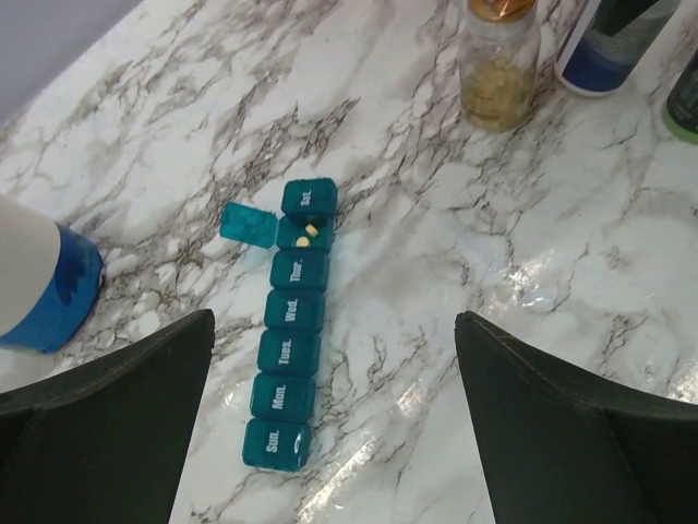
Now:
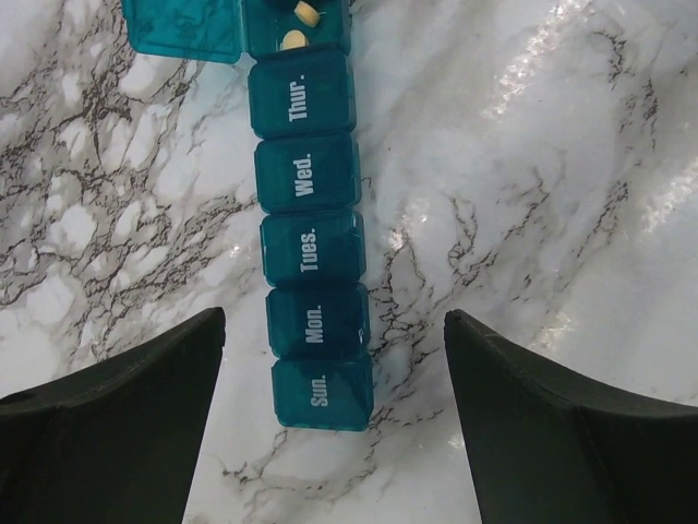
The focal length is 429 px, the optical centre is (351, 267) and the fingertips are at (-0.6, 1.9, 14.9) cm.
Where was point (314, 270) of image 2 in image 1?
[286, 363]
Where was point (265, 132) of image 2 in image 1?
[276, 285]
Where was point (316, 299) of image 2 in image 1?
[284, 381]
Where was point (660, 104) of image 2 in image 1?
[485, 300]
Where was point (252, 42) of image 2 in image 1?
[280, 239]
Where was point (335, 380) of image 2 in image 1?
[284, 434]
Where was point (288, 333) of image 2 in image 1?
[262, 401]
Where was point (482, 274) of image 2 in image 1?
[386, 384]
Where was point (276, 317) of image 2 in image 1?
[258, 389]
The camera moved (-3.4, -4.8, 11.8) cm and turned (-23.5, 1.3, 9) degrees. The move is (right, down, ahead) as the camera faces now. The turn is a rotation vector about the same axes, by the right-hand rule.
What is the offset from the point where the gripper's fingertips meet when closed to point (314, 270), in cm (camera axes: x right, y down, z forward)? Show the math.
In image 1: (286, 363)
Lens distortion: small
Without the rotation = (286, 363) rotated by (23.5, -1.3, -9) degrees = (279, 195)
Shift in y = 195 - 270 = -75 px
Pixels from centre = 195 - 267 = -72 px
Depth = (focal length * move down - pixels from centre * move ahead) / shift = (429 * (-4.8) - (-72) * 11.8) / (-75) = (-2059.2 - (-849.6)) / (-75) = -1209.6 / (-75) = 16.1 cm
Right of the camera = (x - centre x) * depth / focal length = (314 - 351) * 16.1 / 429 = -1.4 cm
Down from the camera = (y - centre y) * depth / focal length = (270 - 267) * 16.1 / 429 = 0.1 cm
Offset = (right, down, depth) - fingertips = (-1.4, 0.1, 16.1) - (-0.6, 1.9, 14.9) = (-0.8, -1.8, 1.2) cm
Is that point where the fingertips would close? no
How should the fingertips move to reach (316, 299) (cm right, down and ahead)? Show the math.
In image 1: (284, 381)
Lens distortion: small
Without the rotation = (284, 381) rotated by (23.5, -1.3, -9) degrees = (280, 212)
Shift in y = 212 - 299 = -87 px
Pixels from centre = 212 - 267 = -55 px
Depth = (focal length * move down - pixels from centre * move ahead) / shift = (429 * (-4.8) - (-55) * 11.8) / (-87) = (-2059.2 - (-649)) / (-87) = -1410.2 / (-87) = 16.2 cm
Right of the camera = (x - centre x) * depth / focal length = (316 - 351) * 16.2 / 429 = -1.3 cm
Down from the camera = (y - centre y) * depth / focal length = (299 - 267) * 16.2 / 429 = 1.2 cm
Offset = (right, down, depth) - fingertips = (-1.3, 1.2, 16.2) - (-0.6, 1.9, 14.9) = (-0.7, -0.7, 1.3) cm
Is that point where the fingertips would close? maybe
